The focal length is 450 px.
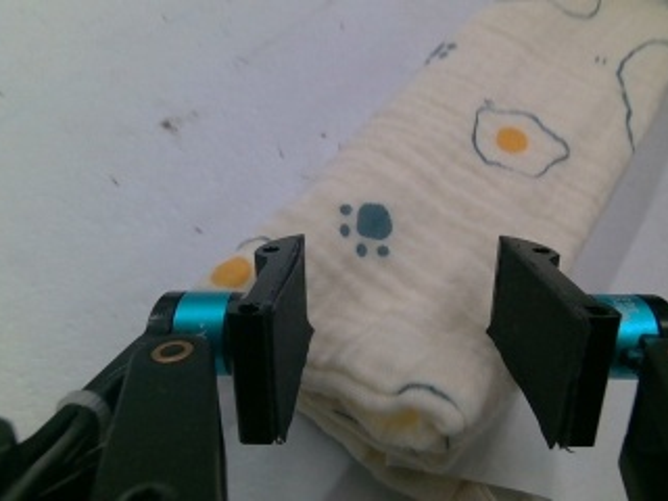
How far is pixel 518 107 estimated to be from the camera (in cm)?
14.8

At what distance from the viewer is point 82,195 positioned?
14.0cm

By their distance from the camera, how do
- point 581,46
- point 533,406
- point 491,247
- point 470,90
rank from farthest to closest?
point 581,46, point 470,90, point 491,247, point 533,406

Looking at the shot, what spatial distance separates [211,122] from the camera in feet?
0.521

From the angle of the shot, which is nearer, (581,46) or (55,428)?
(55,428)

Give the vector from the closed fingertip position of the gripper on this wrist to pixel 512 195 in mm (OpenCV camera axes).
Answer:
(33, -23, 8)

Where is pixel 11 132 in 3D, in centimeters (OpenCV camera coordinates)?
(-10.3, -3.8, 15.0)

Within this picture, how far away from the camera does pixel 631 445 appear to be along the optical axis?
0.215 feet

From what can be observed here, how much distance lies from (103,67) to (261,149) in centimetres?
6.9

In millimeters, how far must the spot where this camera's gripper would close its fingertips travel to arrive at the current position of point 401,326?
22

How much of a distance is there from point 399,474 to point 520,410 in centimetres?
3.8

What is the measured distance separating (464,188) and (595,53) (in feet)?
0.326

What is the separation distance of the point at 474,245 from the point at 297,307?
4.8 centimetres

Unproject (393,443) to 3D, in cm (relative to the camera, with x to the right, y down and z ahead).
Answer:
(1.1, 3.6, 8.4)

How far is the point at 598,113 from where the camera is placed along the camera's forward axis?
0.151 m

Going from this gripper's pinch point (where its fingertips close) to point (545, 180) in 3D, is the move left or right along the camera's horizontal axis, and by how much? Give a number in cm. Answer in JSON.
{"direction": "right", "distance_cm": 4.9}

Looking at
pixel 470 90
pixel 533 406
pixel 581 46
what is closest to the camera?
pixel 533 406

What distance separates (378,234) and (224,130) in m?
0.079

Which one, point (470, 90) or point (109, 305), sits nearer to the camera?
point (109, 305)

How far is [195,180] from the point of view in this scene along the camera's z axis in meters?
0.146

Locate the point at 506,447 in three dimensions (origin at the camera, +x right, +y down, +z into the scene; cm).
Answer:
(4.4, 5.0, 11.3)

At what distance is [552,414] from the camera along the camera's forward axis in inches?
2.87

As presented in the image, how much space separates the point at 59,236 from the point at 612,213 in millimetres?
177

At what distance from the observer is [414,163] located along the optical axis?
0.132 metres

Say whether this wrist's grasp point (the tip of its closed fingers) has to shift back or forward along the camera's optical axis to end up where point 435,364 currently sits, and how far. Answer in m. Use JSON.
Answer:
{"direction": "back", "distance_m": 0.026}

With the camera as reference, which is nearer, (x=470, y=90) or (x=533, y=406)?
(x=533, y=406)

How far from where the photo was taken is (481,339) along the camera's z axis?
0.093 metres
